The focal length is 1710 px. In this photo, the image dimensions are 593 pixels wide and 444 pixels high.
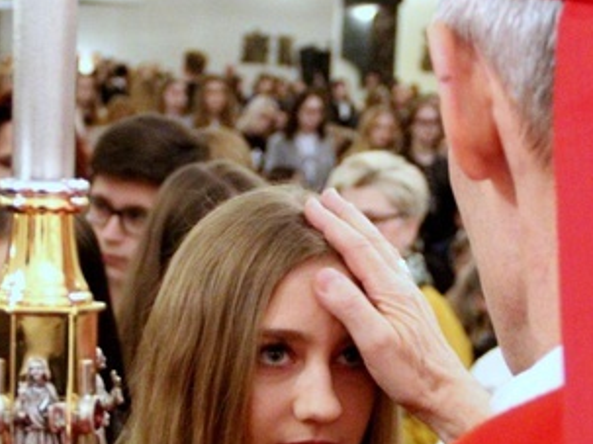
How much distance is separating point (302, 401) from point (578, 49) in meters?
1.01

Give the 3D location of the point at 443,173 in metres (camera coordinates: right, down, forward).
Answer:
(0.67, -0.22, 7.81)

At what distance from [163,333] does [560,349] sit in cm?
109

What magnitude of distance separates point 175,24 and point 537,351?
1754cm

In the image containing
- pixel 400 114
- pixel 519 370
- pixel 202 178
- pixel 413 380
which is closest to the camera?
pixel 519 370

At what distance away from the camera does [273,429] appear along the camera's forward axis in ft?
6.76

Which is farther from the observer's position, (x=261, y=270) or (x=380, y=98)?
(x=380, y=98)

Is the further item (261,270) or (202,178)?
(202,178)

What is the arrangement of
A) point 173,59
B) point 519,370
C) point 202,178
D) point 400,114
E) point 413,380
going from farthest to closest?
point 173,59, point 400,114, point 202,178, point 413,380, point 519,370

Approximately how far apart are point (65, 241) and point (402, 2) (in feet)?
50.5

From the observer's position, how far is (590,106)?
1.06m

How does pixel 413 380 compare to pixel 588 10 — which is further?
pixel 413 380

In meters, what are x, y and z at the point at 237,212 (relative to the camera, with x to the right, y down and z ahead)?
(-0.07, -0.01, 2.18)

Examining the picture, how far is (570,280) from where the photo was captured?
1.04m

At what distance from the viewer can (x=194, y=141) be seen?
4.12 meters

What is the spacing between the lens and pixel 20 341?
1022 millimetres

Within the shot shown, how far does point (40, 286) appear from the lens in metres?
1.03

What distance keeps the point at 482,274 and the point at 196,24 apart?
1729cm

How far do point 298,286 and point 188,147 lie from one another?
2.01m

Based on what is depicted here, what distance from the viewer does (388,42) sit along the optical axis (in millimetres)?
16330

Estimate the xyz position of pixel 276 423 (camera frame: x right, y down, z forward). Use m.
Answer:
(-0.02, 0.24, 2.06)

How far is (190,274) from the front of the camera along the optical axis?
215cm

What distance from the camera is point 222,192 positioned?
3.18 metres
